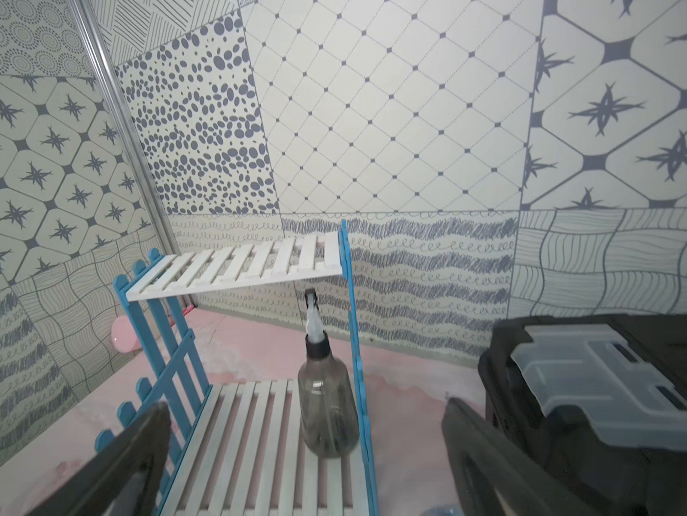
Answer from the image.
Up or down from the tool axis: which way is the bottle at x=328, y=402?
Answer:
down
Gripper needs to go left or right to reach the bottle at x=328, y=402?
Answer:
right
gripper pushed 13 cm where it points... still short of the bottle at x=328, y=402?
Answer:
yes
